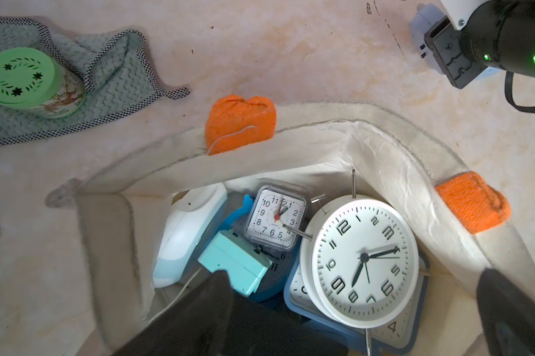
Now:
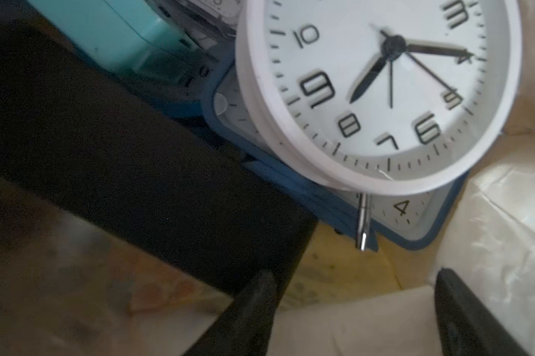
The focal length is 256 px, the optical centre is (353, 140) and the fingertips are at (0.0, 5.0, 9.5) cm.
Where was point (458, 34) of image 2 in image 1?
[391, 240]
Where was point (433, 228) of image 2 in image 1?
[412, 336]
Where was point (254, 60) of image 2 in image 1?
[314, 281]
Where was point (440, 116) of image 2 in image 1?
[391, 280]
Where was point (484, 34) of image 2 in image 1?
[403, 236]
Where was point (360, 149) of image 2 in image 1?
[359, 306]
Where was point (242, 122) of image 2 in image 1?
[301, 299]
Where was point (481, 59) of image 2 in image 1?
[404, 247]
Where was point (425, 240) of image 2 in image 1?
[409, 345]
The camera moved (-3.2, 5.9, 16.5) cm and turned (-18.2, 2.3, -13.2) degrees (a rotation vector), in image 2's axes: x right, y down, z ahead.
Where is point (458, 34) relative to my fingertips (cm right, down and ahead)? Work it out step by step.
Match in image 1: (391, 240)
Lens distortion: small, but non-square pixels can throw off triangulation
Depth ≈ 10.4 cm
Right of the camera ≈ 4.3 cm
Down from the camera ≈ -4.0 cm
Offset = (right, down, depth) - fingertips = (4.3, -4.0, 10.4) - (0.0, 5.0, 9.5) = (4.3, -9.0, 0.9) cm
Between the fingers? no
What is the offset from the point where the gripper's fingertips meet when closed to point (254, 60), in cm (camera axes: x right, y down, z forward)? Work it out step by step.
Match in image 1: (314, 281)
Lens distortion: small, but non-square pixels can throw off triangulation
Depth ≈ 7.8 cm
Right of the camera ≈ -3.0 cm
Down from the camera ≈ -2.3 cm
Offset = (right, down, depth) - fingertips = (-3.0, -2.3, 7.8) - (0.0, 5.0, 9.5) = (-3.0, -7.3, -1.7) cm
Between the fingers? no
